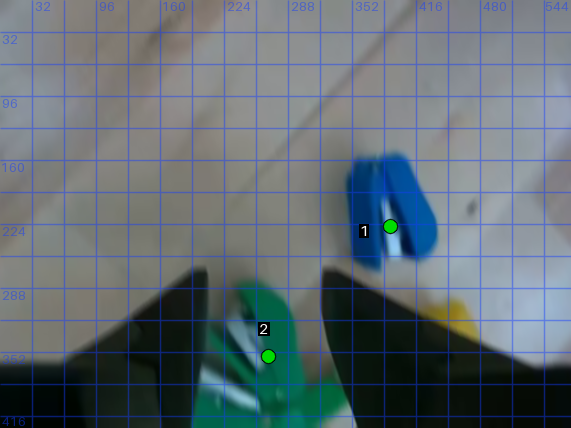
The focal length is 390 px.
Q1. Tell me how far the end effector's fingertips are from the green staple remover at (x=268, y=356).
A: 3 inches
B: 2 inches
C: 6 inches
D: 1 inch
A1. D

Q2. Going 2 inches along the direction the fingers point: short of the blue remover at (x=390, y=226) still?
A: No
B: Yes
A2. A

